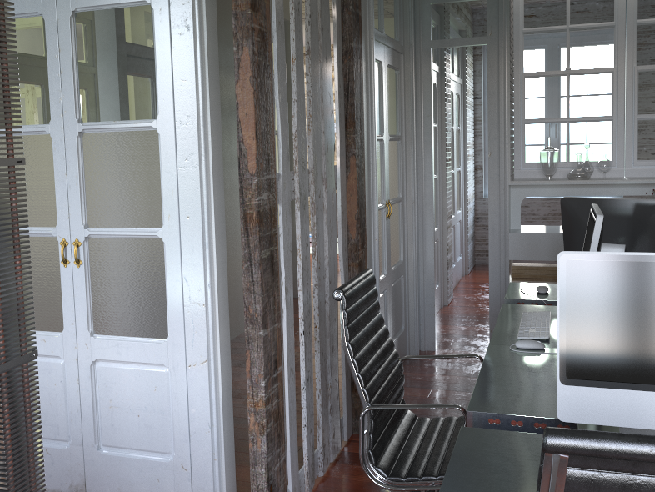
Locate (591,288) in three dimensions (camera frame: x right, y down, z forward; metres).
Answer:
(0.65, 0.10, 1.84)

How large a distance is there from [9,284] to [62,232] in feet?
5.42

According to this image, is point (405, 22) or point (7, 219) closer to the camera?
point (7, 219)

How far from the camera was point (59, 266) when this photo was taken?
122 inches

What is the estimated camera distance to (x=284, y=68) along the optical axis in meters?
2.81

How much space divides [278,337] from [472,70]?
6587 mm

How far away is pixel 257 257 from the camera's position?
2498 millimetres

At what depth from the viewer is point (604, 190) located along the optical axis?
16.5 ft

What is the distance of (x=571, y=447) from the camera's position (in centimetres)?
122

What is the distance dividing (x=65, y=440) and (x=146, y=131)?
1.40 meters

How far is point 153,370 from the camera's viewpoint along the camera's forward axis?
302 cm

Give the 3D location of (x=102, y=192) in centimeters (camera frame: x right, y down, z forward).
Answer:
(-92, -22, 298)

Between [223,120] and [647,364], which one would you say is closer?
[647,364]

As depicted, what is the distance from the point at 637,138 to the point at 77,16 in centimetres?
380

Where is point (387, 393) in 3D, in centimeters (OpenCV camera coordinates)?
(21, 51, 262)

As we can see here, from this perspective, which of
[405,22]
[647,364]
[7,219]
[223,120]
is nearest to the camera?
[7,219]

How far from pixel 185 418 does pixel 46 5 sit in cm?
176

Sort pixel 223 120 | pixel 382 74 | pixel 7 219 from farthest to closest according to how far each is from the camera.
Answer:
pixel 223 120
pixel 382 74
pixel 7 219

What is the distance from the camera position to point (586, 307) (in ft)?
6.03

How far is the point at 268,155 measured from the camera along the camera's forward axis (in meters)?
2.55

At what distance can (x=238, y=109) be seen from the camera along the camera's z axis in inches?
96.1

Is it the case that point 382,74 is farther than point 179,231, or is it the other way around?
point 382,74

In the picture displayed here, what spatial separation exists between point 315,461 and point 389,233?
1725 mm
